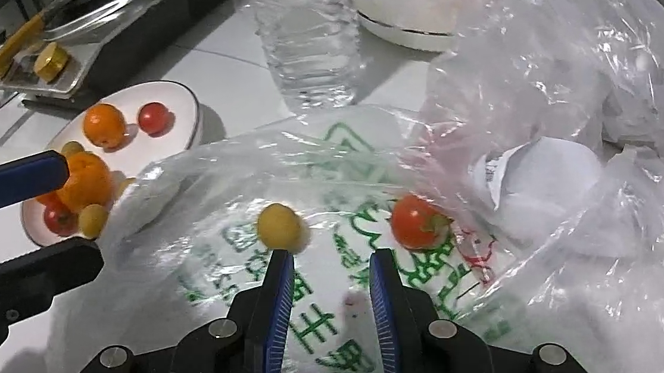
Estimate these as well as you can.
Planning a pinch grasp on the red tomato at 420,226: how wide is it? Just about 1.2 inches.
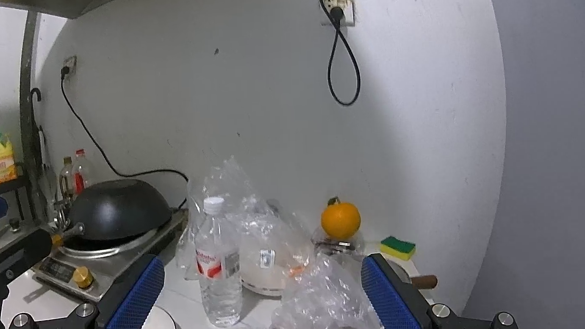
Planning a pinch grasp on the yellow fruit at 340,221: how wide is it? Just about 3.7 inches.
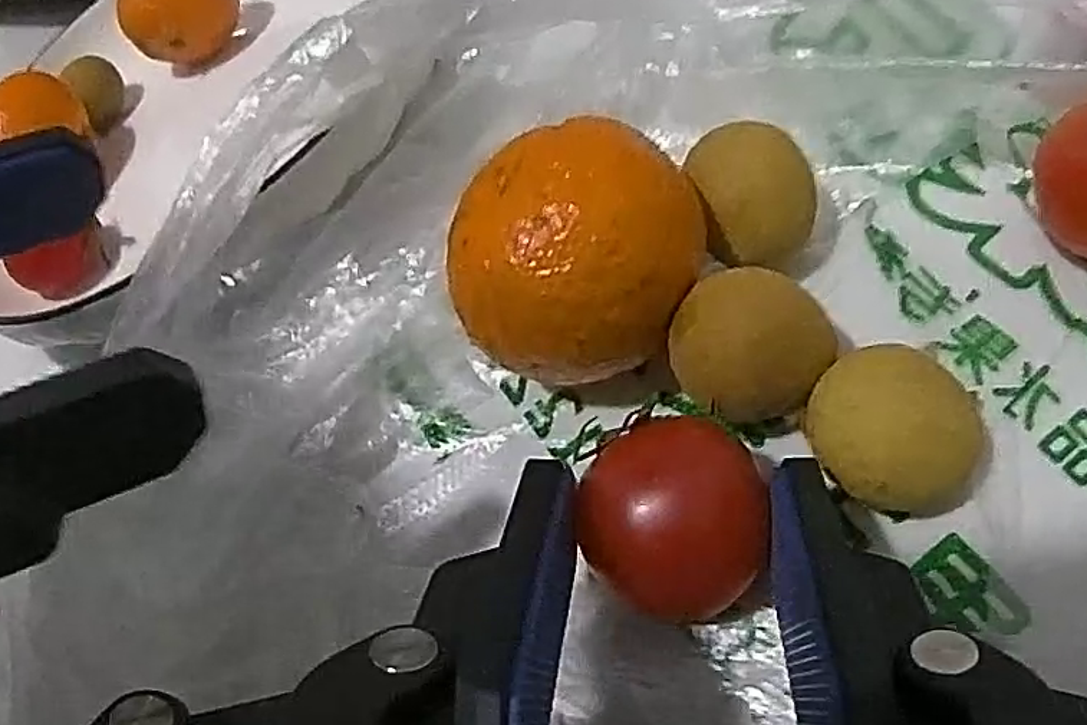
Planning a pinch grasp on the small red tomato at 668,501: how wide is it? Just about 1.1 inches.
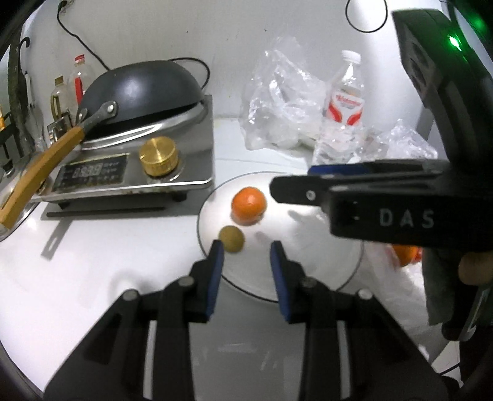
Planning a pinch grasp on the big orange at 249,205: how wide is it? Just about 1.4 inches.
